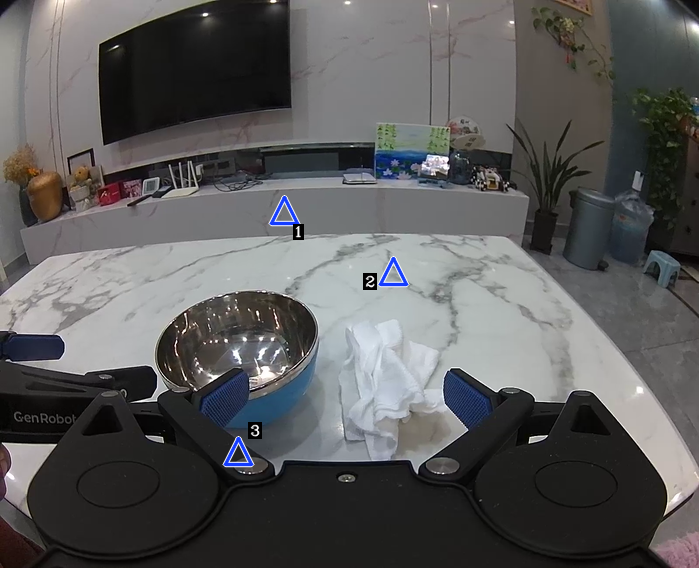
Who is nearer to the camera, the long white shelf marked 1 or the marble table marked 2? The marble table is closest.
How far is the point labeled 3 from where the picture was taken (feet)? Roughly 0.2ft.
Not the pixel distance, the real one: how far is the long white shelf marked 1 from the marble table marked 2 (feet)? Around 3.7ft.
